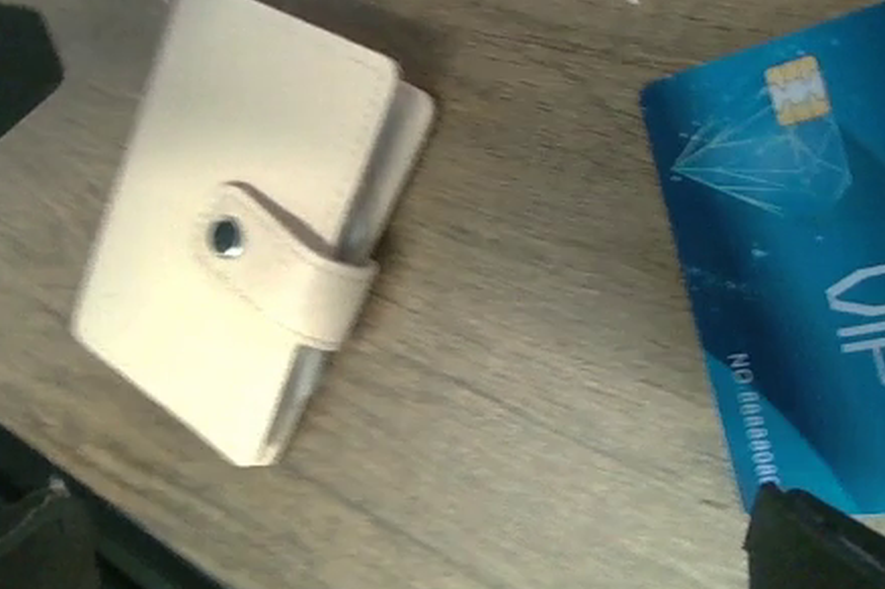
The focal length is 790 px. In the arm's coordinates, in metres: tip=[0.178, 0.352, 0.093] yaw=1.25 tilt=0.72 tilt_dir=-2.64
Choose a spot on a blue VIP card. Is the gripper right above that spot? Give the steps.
Blue VIP card: at (859, 264)
Spot straight below the gripper: (623, 436)
Offset right in the picture ≈ 0.042 m
Offset up in the picture ≈ 0.034 m
Picture right, in the arm's axes = (cos(yaw), sin(yaw)) = (cos(1.25), sin(1.25)) = (0.315, 0.949)
Picture up, in the arm's axes = (-sin(yaw), cos(yaw)) = (-0.949, 0.315)
Move = offset right · picture right + offset up · picture up = 0.042 · (0.315, 0.949) + 0.034 · (-0.949, 0.315) = (-0.019, 0.051) m
Target = tip + move = (0.178, 0.352) + (-0.019, 0.051) = (0.159, 0.403) m
Distance to move = √((-0.019)² + 0.051²) = 0.054 m
Lined up (within 0.02 m)? 0.054 ≥ 0.02, so no
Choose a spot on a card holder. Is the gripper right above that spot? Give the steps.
Card holder: at (278, 134)
Spot straight below the gripper: (623, 436)
Offset right in the picture ≈ -0.071 m
Offset up in the picture ≈ 0.064 m
Picture right, in the arm's axes = (cos(yaw), sin(yaw)) = (cos(1.25), sin(1.25)) = (0.315, 0.949)
Picture up, in the arm's axes = (-sin(yaw), cos(yaw)) = (-0.949, 0.315)
Move = offset right · picture right + offset up · picture up = -0.071 · (0.315, 0.949) + 0.064 · (-0.949, 0.315) = (-0.083, -0.047) m
Target = tip + move = (0.178, 0.352) + (-0.083, -0.047) = (0.095, 0.305) m
Distance to move = √((-0.083)² + (-0.047)²) = 0.095 m
Lined up (within 0.02 m)? 0.095 ≥ 0.02, so no
